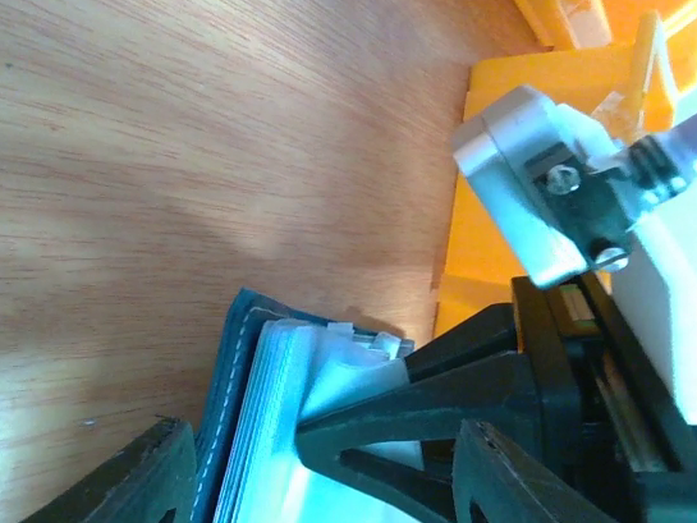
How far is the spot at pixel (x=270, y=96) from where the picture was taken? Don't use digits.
fifteen centimetres
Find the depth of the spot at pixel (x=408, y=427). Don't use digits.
thirteen centimetres
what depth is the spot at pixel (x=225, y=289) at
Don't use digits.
fifteen centimetres
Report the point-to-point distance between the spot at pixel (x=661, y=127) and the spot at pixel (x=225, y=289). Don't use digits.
twenty-seven centimetres
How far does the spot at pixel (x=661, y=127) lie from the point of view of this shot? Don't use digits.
twenty-nine centimetres
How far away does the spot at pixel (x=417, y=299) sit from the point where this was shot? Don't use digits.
twenty-four centimetres
